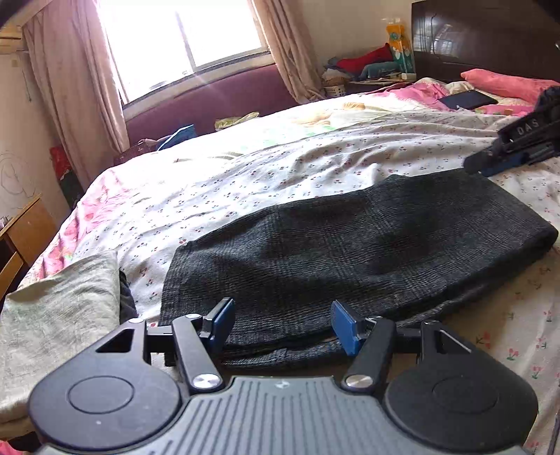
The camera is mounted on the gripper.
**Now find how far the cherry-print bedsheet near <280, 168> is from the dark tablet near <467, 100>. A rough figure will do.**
about 83cm

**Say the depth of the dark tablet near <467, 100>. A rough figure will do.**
about 68cm

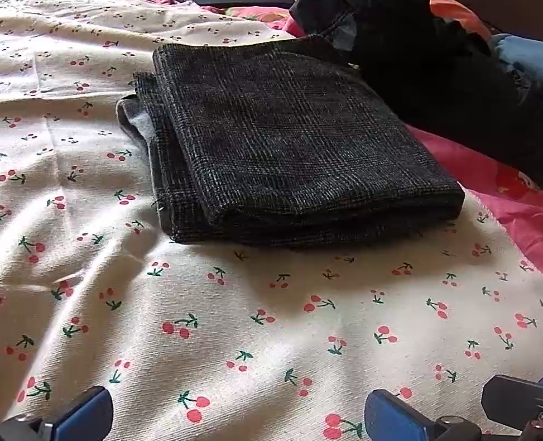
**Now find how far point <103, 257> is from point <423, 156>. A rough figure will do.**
about 26cm

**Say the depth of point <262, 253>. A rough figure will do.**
about 27cm

